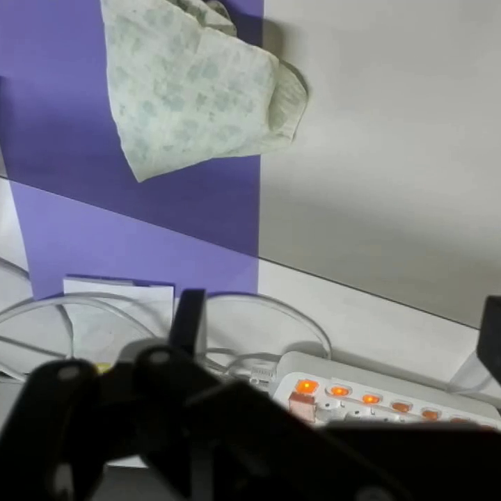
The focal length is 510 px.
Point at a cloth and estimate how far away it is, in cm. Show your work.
Location: (193, 91)
Opposite edges: (108, 94), (275, 55)
Size in the image = sqrt((275 - 108)^2 + (94 - 55)^2) = 171 px
True size ≈ 14.9 cm
Distance from the camera = focal length * true size / size in the image = 510 * 14.9 / 171 = 44.4 cm
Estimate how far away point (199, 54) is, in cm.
42.5
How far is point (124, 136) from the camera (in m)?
0.464
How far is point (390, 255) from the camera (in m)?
0.575
